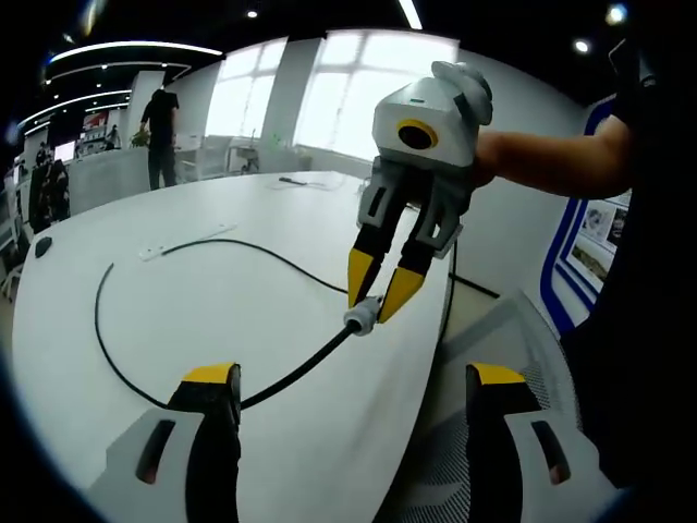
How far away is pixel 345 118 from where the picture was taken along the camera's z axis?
2426mm

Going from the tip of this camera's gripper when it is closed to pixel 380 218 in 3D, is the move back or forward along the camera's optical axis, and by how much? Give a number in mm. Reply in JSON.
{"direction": "forward", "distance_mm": 71}

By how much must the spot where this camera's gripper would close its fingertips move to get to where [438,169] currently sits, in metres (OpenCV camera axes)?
(0.064, -0.133, 0.045)

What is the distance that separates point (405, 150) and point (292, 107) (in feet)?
11.194

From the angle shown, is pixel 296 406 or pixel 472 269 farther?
pixel 472 269

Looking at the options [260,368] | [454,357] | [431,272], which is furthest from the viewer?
[431,272]

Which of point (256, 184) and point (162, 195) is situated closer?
point (162, 195)

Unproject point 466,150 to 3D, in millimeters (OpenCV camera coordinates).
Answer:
(77, -76, 128)

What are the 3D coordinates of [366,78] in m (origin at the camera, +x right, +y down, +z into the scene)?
(0.171, -2.225, 2.112)

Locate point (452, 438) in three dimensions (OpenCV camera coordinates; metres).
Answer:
(0.129, 0.225, 0.213)

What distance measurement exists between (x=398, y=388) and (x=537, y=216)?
2.405 meters

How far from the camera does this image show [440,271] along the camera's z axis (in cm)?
66.7

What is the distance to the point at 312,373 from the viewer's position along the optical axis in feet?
0.921

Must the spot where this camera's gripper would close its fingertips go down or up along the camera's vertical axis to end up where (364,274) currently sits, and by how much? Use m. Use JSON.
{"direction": "up", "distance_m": 0.051}

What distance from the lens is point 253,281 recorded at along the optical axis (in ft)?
1.370

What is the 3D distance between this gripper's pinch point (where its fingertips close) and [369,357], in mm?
229

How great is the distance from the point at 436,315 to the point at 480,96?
434 millimetres

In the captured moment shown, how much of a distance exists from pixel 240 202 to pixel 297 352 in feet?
2.311

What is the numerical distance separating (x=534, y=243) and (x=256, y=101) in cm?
436.9

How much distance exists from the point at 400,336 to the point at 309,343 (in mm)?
160

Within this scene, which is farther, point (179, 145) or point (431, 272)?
point (179, 145)

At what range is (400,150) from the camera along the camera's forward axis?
158 mm

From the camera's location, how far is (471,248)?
224.1 centimetres

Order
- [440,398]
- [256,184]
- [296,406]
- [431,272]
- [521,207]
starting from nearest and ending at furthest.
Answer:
[296,406], [440,398], [431,272], [256,184], [521,207]

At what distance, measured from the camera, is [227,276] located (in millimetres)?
406

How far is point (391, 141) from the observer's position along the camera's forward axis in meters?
0.151

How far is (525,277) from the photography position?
199.7 cm
